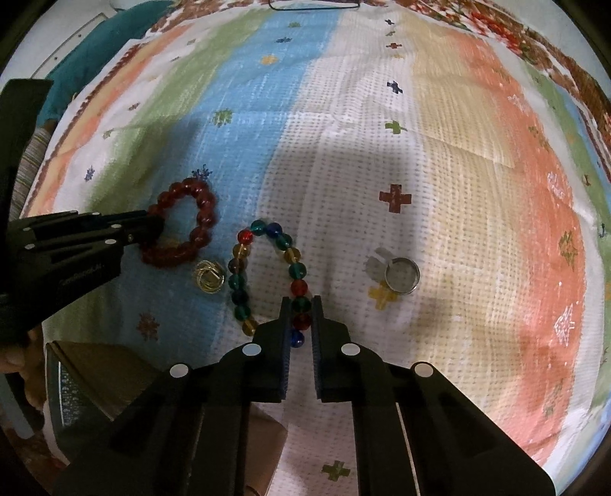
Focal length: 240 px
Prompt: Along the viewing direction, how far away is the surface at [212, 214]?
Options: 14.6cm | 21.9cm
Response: 14.6cm

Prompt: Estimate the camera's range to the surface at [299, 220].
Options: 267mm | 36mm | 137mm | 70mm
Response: 137mm

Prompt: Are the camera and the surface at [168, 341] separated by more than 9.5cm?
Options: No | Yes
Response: Yes

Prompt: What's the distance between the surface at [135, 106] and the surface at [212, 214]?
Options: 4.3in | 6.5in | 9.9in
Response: 9.9in

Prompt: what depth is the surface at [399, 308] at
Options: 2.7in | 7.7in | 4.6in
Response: 4.6in

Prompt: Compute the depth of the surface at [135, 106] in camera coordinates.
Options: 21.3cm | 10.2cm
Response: 21.3cm

